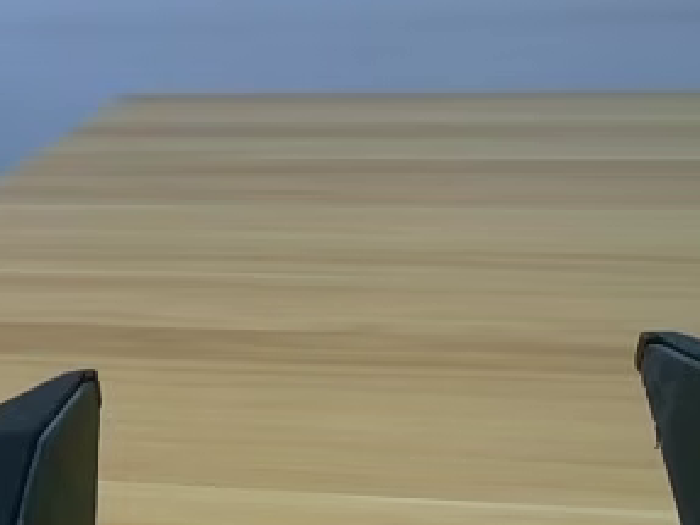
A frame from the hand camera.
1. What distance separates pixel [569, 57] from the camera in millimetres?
1083 mm
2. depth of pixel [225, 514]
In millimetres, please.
280 mm
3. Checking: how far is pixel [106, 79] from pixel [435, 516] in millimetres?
993 mm
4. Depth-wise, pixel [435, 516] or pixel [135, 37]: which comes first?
pixel [435, 516]
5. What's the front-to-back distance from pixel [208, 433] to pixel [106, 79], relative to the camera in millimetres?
845 mm
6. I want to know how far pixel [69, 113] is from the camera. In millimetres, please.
1185 mm
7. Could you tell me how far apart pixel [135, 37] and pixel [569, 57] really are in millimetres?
496 mm
